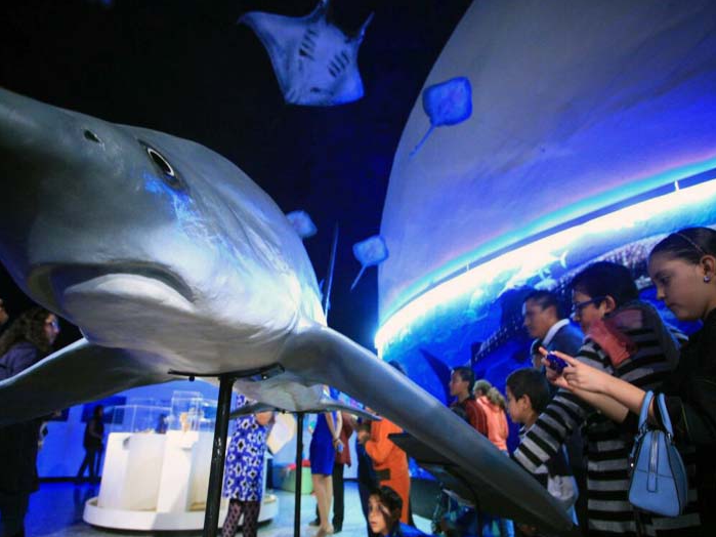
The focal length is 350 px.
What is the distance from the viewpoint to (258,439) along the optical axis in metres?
3.24

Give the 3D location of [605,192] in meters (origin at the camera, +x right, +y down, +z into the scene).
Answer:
(4.17, -1.26, 6.23)

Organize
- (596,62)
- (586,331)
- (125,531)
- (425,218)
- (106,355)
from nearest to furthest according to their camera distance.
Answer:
(106,355)
(586,331)
(125,531)
(596,62)
(425,218)

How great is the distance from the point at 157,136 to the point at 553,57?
653 centimetres

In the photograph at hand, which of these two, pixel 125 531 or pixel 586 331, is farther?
pixel 125 531

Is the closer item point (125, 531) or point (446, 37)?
point (125, 531)

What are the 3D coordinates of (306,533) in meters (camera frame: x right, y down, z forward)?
(-0.68, 3.50, 4.36)

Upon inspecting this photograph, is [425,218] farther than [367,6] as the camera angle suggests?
Yes

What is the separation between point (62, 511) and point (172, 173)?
24.0 ft

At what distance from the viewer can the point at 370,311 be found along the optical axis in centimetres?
1176

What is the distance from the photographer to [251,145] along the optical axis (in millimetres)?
4887

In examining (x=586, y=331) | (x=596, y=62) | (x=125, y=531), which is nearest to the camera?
(x=586, y=331)

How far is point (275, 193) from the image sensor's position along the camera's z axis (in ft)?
19.1

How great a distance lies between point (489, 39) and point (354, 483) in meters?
12.1

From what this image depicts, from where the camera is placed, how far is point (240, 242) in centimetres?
81

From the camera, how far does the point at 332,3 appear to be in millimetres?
4476

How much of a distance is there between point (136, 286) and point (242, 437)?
10.4 ft

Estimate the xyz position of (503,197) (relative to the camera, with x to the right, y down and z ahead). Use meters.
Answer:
(3.05, -1.47, 7.72)

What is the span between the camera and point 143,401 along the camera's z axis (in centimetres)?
884

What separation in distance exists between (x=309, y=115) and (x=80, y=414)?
1115cm

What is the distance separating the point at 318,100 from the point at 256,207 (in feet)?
13.6

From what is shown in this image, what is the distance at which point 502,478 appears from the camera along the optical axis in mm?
1076

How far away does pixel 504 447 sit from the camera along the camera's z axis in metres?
3.98
